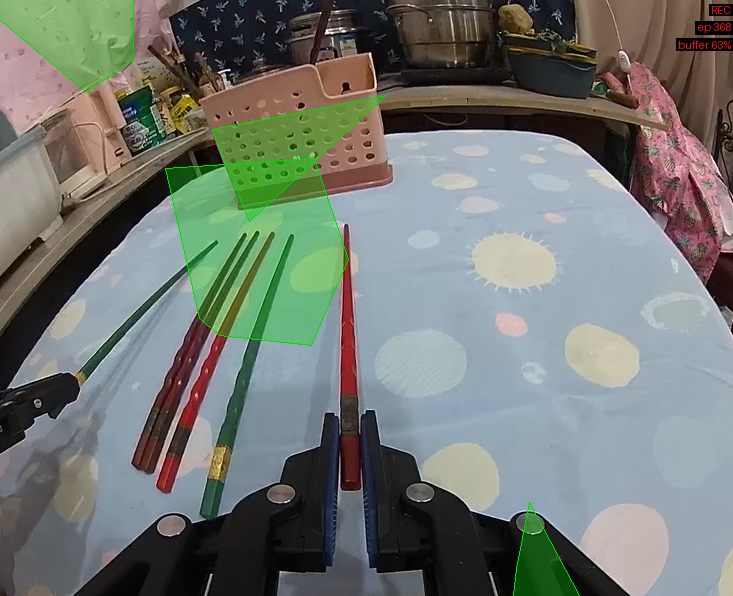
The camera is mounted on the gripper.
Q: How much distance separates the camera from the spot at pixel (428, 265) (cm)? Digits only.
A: 24.7
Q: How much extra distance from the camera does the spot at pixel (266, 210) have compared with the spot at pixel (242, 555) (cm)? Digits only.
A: 32.5
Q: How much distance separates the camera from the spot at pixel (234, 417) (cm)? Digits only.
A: 17.2
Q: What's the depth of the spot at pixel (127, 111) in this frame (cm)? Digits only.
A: 70.3
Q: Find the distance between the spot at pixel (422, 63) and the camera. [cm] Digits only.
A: 77.4
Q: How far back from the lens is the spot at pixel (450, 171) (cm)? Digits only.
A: 37.5
